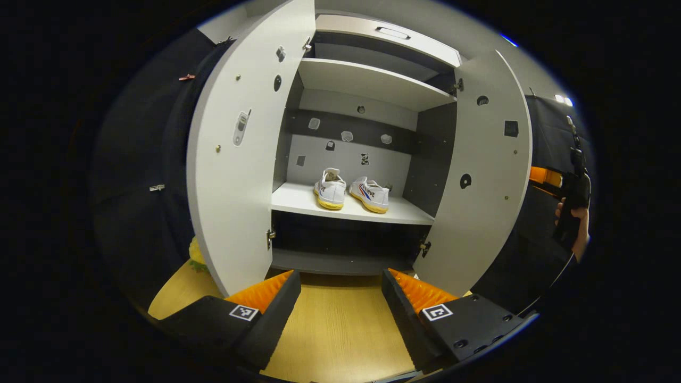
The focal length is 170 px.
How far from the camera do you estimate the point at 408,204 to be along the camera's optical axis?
576 millimetres

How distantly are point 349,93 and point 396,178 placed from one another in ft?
1.452

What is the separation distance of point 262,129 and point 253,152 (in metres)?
0.050

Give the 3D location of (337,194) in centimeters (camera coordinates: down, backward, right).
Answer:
(0.6, -42.4, -0.4)

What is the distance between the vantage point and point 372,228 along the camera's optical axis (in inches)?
28.38

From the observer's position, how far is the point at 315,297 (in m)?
0.437

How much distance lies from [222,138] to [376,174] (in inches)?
23.43

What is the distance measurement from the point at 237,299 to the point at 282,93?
15.16 inches

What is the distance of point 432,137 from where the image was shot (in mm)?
491

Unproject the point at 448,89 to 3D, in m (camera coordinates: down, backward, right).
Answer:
(-0.382, -0.362, 0.354)

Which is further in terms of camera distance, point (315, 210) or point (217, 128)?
point (315, 210)

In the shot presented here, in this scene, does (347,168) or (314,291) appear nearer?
(314,291)

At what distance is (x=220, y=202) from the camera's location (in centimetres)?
17.2

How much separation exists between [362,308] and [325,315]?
11.7 centimetres

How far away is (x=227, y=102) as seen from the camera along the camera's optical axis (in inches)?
5.16

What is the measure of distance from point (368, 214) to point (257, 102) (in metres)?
0.367

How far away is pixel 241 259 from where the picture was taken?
9.51 inches

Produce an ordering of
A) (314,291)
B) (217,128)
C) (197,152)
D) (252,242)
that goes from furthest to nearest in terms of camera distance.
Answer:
(314,291) > (252,242) > (217,128) > (197,152)

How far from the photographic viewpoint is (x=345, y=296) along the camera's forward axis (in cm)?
45.9

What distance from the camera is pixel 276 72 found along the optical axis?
0.214 meters

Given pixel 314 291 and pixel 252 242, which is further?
pixel 314 291

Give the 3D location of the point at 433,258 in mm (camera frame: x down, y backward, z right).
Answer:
(205, -382, 258)

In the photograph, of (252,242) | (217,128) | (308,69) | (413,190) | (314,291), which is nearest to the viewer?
(217,128)
